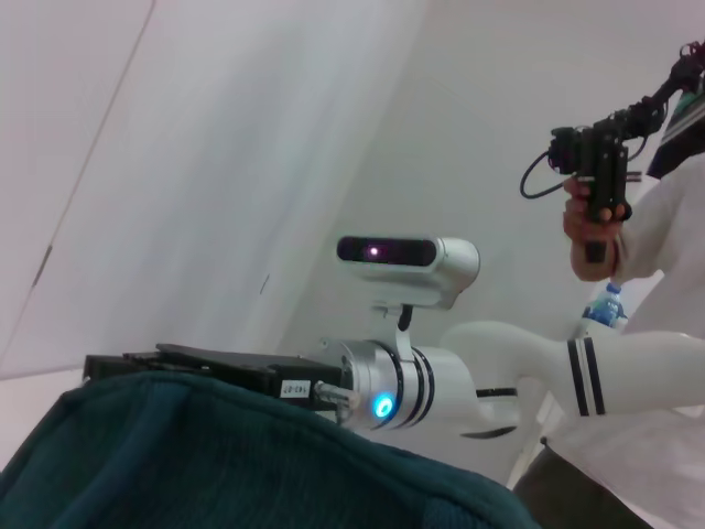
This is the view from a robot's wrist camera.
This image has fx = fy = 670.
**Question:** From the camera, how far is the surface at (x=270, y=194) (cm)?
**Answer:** I'd say 114.3 centimeters.

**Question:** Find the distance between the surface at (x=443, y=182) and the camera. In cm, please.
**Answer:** The depth is 162.3 centimeters.

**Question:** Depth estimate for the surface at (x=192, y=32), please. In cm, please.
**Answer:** Estimated at 71.3 centimeters.

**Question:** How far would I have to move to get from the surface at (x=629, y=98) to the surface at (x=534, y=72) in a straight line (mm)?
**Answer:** Just about 222 millimeters.

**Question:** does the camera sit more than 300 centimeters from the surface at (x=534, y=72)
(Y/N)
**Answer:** N.

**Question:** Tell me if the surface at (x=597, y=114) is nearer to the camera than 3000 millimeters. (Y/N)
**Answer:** Y.

